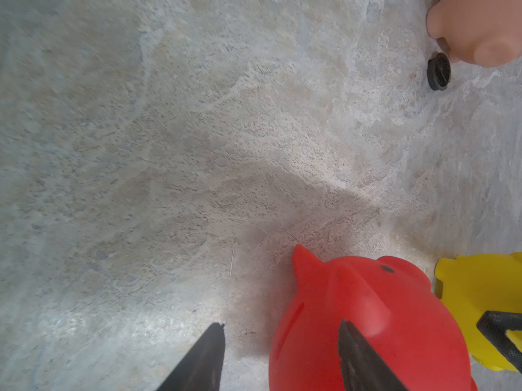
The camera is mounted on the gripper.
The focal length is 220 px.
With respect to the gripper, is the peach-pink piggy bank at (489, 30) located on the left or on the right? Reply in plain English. With respect to the fingers, the peach-pink piggy bank at (489, 30) is located on the right.
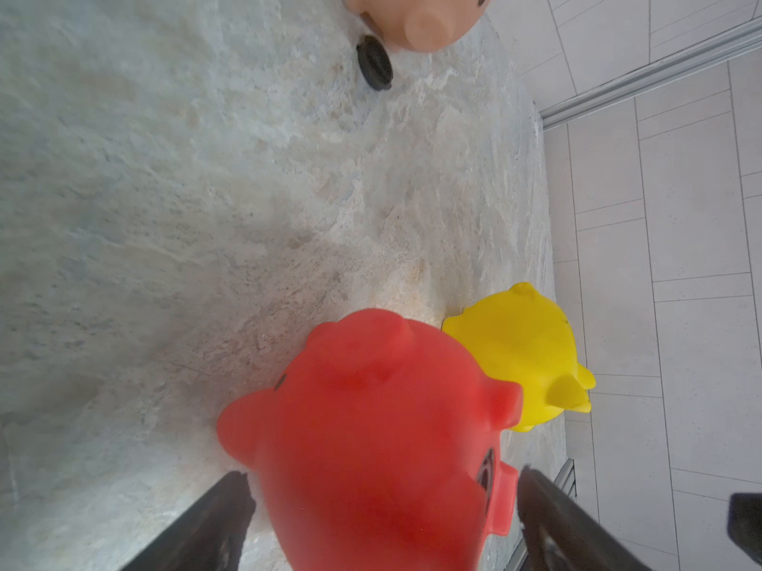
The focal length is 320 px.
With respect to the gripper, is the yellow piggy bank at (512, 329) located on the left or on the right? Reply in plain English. With respect to the fingers, the yellow piggy bank at (512, 329) is located on the right.
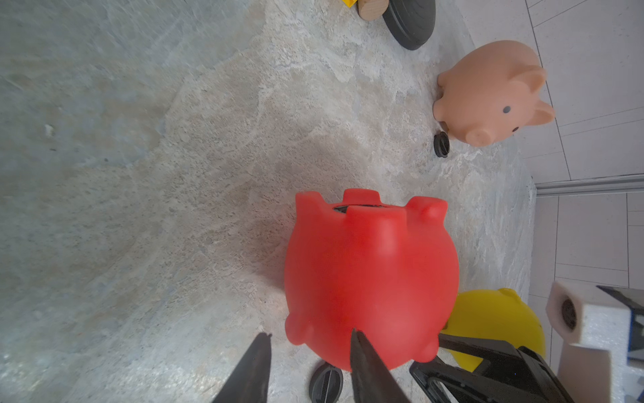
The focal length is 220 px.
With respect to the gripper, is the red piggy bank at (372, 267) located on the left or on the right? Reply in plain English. With respect to the fingers, the red piggy bank at (372, 267) is located on the right.
